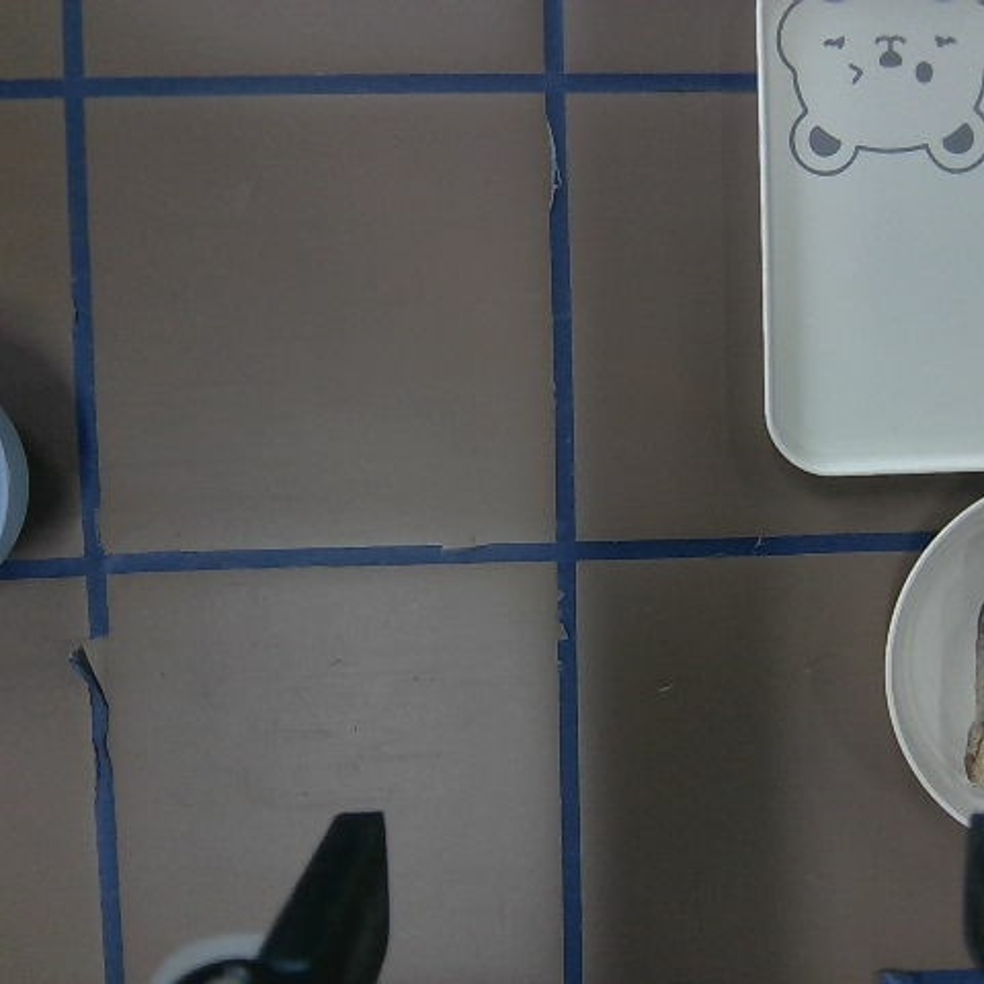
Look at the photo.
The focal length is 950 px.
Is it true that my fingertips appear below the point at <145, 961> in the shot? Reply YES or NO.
NO.
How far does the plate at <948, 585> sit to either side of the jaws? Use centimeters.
Right by 16.9 cm.
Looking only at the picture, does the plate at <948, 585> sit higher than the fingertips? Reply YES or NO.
YES.
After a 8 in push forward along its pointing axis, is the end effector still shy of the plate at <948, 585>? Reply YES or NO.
YES.
